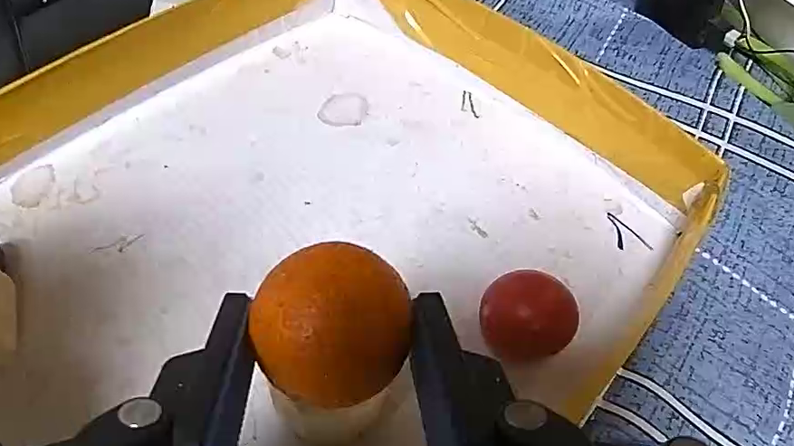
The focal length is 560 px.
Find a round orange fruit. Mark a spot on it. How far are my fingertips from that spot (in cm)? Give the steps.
Where the fingertips would meet: at (332, 325), depth ≈ 12.9 cm
Round orange fruit: at (331, 324), depth ≈ 9.9 cm
Ahead = object depth - fingertip depth = 9.9 - 12.9 = -3.0 cm
Right of the fingertips ≈ 0.0 cm
Down from the fingertips ≈ -0.9 cm
Total distance = sqrt(ahead^2 + right^2 + down^2) = sqrt((-3.0)^2 + 0.0^2 + (-0.9)^2) = 3.1 cm
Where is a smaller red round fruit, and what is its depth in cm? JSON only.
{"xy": [528, 312], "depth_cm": 15.5}
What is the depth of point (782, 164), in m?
0.21
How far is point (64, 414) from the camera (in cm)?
15.8
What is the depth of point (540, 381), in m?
0.16
